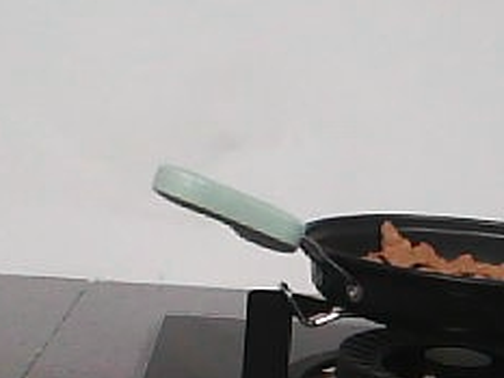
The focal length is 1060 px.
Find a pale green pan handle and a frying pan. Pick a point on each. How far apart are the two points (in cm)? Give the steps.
Pale green pan handle: pixel (256, 219), depth: about 40.5 cm
Frying pan: pixel (401, 297), depth: about 41.1 cm
Gap in the image plane: about 6.4 cm
Depth gap = 41.1 - 40.5 = 0.6 cm
Total distance = sqrt(gap in the image plane^2 + depth gap^2) = sqrt(6.4^2 + 0.6^2) = 6.4 cm
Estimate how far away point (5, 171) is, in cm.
73.2
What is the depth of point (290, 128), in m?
0.729
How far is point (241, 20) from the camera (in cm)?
71.1
